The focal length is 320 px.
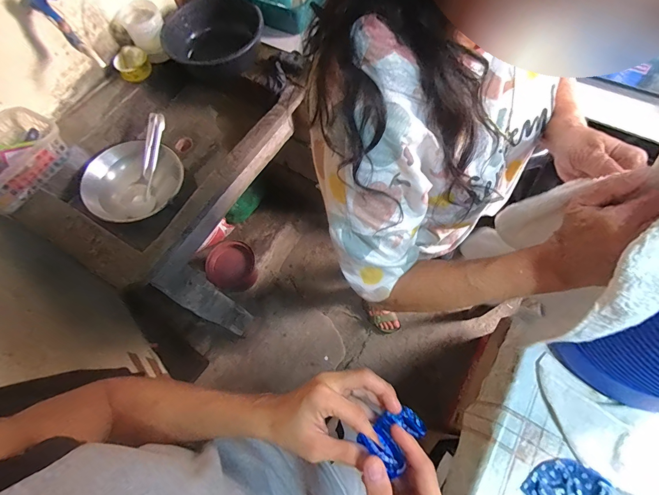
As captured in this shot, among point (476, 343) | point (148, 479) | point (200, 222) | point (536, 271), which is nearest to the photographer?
point (148, 479)

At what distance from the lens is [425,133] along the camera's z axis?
30.2 centimetres

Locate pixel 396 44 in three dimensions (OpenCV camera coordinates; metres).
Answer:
(0.057, -0.173, 0.277)

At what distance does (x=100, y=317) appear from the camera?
2.924 feet

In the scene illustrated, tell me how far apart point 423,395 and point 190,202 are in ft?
3.847

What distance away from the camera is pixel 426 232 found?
559 mm

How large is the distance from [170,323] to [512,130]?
1454 mm

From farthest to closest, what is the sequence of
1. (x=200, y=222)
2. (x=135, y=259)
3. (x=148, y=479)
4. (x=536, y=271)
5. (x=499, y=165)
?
1. (x=200, y=222)
2. (x=135, y=259)
3. (x=499, y=165)
4. (x=536, y=271)
5. (x=148, y=479)

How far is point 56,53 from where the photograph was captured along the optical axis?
2.942ft

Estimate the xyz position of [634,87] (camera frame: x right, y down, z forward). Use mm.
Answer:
(946, -497, 1007)

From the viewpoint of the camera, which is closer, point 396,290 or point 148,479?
point 148,479

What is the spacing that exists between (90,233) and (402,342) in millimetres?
1196

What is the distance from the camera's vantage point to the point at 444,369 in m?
1.375

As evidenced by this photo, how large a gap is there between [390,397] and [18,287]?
0.911 metres

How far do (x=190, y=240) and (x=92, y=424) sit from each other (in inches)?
25.17

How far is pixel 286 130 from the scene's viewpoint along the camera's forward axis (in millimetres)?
1091

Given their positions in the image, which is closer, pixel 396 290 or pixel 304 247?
pixel 396 290

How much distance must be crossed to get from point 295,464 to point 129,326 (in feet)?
2.440

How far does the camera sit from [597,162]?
0.315 meters

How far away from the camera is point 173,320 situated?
142.0cm

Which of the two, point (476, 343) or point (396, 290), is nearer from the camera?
point (396, 290)

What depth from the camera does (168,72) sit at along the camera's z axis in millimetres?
1123

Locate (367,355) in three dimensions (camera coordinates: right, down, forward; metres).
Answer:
(0.166, 0.473, 1.417)
